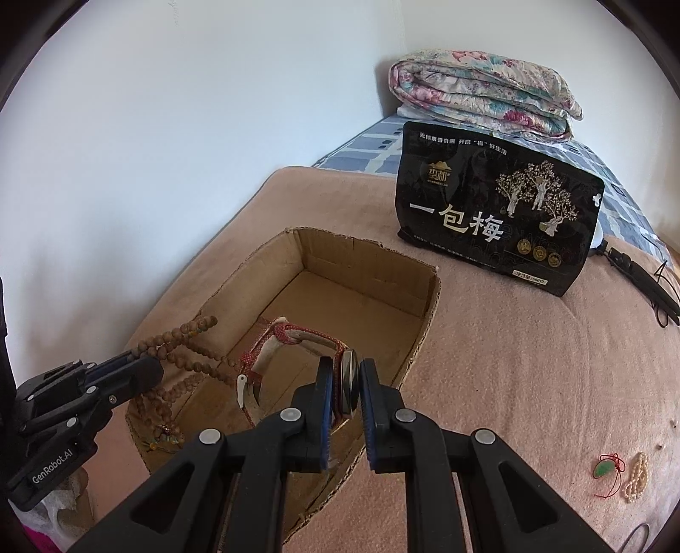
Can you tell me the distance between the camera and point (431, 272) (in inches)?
7.96

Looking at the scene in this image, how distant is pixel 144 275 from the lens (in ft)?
0.99

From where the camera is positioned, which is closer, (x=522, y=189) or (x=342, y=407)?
(x=342, y=407)

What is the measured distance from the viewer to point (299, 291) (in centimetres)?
28.2

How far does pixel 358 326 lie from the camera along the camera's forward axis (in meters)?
0.24

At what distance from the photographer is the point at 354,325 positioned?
9.69 inches

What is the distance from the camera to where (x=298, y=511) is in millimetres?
142

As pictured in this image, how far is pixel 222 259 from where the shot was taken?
1.147ft

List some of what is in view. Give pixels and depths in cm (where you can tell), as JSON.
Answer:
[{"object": "watch", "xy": [348, 382], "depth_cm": 10.6}, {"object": "small pearl strand", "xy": [635, 477]}, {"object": "red strap", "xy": [297, 333], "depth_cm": 12.2}, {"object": "folded flowered quilt", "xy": [484, 93], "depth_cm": 60.1}, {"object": "black snack bag", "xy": [497, 212], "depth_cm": 23.2}]

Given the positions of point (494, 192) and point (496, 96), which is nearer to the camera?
point (494, 192)

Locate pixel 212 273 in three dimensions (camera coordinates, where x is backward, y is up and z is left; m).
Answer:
(-0.332, 0.031, 0.179)

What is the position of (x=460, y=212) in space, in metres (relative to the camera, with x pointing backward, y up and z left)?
(-0.253, 0.091, -0.128)

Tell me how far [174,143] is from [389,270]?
0.35 m

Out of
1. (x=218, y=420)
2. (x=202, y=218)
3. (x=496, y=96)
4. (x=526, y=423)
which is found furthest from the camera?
(x=496, y=96)

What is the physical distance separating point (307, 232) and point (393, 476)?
23.5cm

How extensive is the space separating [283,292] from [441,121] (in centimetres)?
89.9

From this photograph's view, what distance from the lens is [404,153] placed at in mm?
254

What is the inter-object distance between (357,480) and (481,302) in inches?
8.19
